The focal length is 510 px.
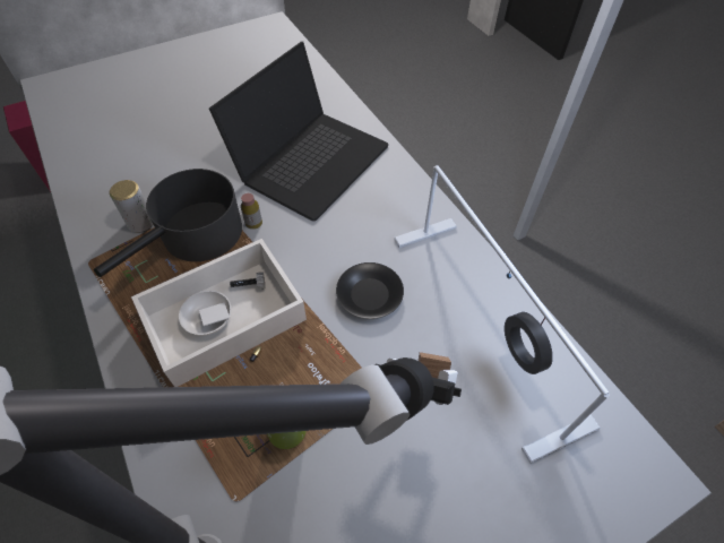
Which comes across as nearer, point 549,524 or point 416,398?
point 416,398

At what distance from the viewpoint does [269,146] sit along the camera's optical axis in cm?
139.5

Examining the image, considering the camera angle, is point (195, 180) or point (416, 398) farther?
point (195, 180)

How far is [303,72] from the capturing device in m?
1.415

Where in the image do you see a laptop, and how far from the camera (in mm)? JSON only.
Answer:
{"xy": [292, 138], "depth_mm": 1458}

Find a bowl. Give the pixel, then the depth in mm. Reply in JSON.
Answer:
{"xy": [192, 312], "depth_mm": 1124}

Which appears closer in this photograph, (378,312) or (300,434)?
(300,434)

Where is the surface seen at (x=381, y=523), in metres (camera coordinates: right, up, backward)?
(0.035, -0.440, -0.889)

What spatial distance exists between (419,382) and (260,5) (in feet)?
5.674

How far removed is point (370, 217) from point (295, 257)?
0.729 ft

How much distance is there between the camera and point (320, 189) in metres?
1.346

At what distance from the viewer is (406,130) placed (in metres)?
2.675

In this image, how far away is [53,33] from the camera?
159.2 cm

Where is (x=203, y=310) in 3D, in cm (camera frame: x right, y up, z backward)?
(-34.5, -8.5, -111.0)

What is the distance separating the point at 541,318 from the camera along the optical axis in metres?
1.133

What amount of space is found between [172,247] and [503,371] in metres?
0.792

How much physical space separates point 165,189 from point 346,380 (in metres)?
0.914

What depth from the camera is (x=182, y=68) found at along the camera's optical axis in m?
1.684

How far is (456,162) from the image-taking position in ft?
8.320

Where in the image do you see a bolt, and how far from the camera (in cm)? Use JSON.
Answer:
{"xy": [250, 282], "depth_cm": 115.3}
